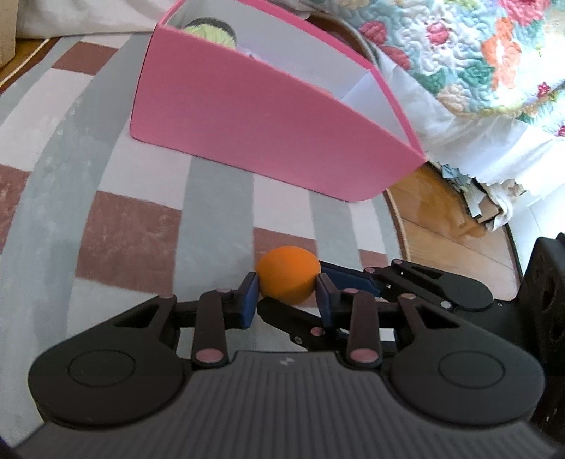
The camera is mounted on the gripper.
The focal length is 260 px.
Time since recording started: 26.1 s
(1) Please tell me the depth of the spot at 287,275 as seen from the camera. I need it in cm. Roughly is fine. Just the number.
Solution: 14
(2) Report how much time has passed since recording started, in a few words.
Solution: 26.1 seconds
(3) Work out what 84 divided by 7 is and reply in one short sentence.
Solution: 84 divided by 7 is 12.
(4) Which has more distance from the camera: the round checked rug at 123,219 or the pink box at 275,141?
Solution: pink box
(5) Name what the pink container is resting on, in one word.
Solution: Rug
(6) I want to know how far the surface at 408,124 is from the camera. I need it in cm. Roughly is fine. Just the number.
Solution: 28
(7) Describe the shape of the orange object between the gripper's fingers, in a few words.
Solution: Round, like a ball
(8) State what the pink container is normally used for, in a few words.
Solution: Storing or holding things
